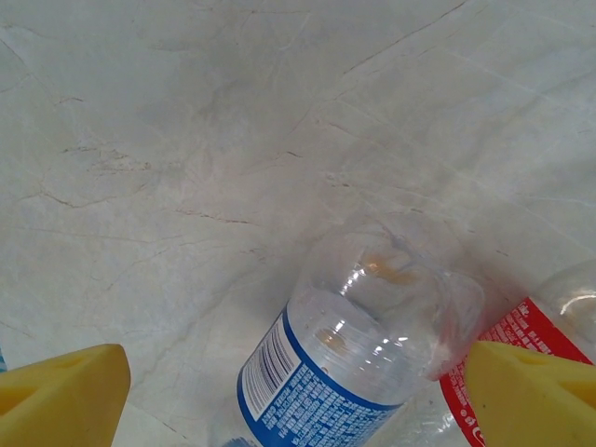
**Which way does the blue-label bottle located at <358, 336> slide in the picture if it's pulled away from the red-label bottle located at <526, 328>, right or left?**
Left.

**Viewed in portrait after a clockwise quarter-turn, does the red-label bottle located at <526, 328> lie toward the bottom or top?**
Bottom.

